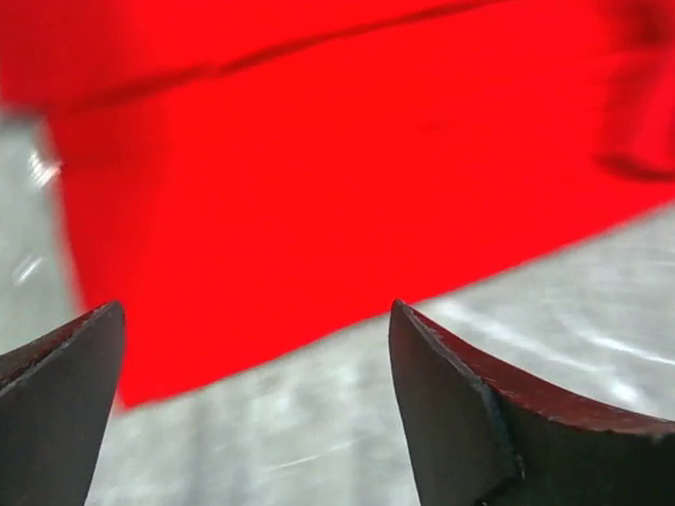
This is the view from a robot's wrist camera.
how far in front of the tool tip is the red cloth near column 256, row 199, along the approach 12.6 cm in the pointing direction.
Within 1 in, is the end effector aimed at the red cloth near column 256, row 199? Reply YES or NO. NO
